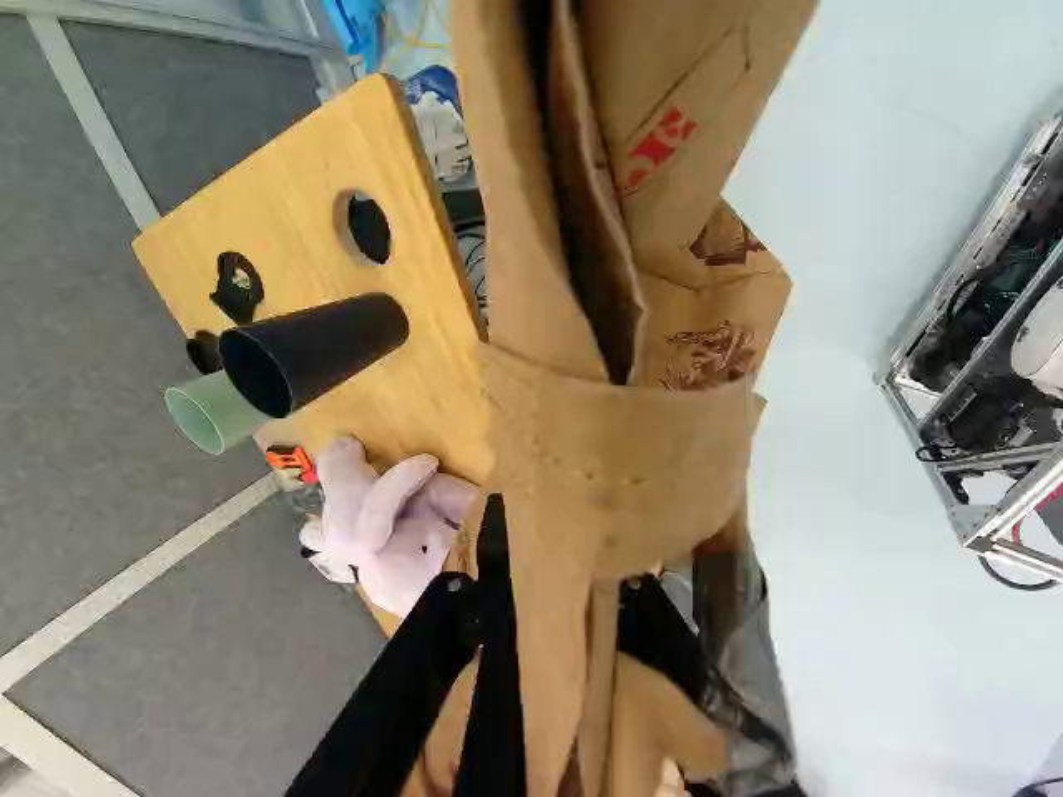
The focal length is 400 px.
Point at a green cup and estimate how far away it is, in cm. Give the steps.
Position in the image: (211, 412)
Opposite edges: (185, 383), (240, 440)
Span in the image = √((240 − 185)² + (440 − 383)²) = 79 px
Real span ≈ 8.4 cm
Distance = focal length × real span / span in the image = 400 × 8.4 / 79 = 42.5 cm
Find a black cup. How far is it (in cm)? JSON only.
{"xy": [316, 352], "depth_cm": 36.2}
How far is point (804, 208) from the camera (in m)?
0.822
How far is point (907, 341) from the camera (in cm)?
81.2
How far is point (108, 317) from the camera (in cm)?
64.2
